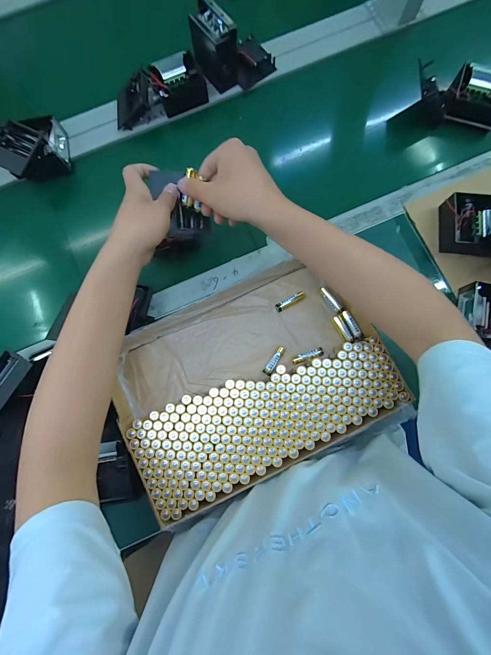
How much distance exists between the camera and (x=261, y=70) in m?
0.543

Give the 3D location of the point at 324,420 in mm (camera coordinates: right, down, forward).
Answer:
(109, 127, 390)

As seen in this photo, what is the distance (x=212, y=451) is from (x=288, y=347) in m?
0.188

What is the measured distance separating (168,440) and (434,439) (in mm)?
312

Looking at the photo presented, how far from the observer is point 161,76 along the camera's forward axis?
20.64 inches

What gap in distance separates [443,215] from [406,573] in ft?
1.631

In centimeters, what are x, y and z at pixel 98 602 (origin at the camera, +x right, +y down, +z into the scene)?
(-11.0, 20.6, 21.3)

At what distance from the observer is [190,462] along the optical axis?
15.16 inches

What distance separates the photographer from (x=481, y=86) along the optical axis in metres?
0.522

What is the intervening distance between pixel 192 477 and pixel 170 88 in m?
0.665

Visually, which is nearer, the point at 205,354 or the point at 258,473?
the point at 258,473

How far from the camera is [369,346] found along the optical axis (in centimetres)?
40.4

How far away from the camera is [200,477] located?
0.383 metres

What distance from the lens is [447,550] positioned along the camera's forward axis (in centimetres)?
18.3

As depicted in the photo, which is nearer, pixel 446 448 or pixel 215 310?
pixel 446 448

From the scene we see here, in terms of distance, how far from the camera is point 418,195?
0.488 meters

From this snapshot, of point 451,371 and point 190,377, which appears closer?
point 451,371

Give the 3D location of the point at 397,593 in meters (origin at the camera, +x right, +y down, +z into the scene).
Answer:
(0.092, 0.162, 0.173)

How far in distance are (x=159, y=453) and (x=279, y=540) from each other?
7.93 inches

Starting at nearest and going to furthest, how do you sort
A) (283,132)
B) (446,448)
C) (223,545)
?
(446,448), (223,545), (283,132)

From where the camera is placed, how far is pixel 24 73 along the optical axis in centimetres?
76.1

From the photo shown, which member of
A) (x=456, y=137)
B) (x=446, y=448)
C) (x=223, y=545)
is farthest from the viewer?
(x=456, y=137)

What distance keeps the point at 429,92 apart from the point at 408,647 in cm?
68.2
